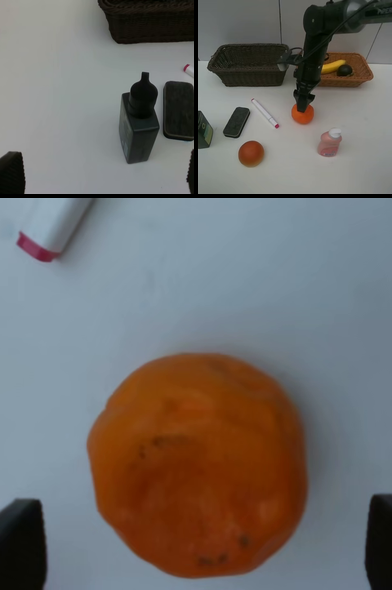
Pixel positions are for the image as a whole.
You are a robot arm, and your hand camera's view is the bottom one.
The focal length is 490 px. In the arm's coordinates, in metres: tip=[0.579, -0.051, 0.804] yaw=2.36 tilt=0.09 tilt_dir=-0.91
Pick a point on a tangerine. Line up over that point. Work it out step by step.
Tangerine: at (199, 463)
Going straight down, the gripper lands at: (214, 470)
Gap right in the image ≈ -0.004 m
Gap up in the image ≈ 0.001 m
Image right, in the arm's axes = (cos(yaw), sin(yaw)) = (cos(2.36), sin(2.36)) = (-0.710, 0.704)
Image up, in the arm's axes = (-sin(yaw), cos(yaw)) = (-0.704, -0.710)
Move = gap right × image right + gap up × image up = -0.004 × (-0.710, 0.704) + 0.001 × (-0.704, -0.710) = (0.002, -0.004) m
Goal = tip + move = (0.579, -0.051) + (0.002, -0.004) = (0.581, -0.055) m
Length of the move = √(0.002² + (-0.004)²) = 0.004 m
Lined up already (within 0.02 m)? 0.004 < 0.02, so yes
